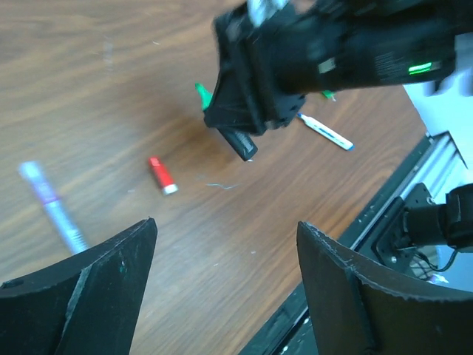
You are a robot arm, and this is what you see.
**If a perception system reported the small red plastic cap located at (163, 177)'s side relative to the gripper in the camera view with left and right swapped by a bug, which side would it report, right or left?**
right

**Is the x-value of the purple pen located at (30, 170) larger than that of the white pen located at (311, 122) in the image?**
no

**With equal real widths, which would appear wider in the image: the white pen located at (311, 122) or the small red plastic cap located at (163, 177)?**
the small red plastic cap

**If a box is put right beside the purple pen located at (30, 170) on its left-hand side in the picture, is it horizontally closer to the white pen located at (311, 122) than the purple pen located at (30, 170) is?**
no

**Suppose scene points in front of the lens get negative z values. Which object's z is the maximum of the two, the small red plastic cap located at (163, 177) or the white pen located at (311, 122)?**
the small red plastic cap

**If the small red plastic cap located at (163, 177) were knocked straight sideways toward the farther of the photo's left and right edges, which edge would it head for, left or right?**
right

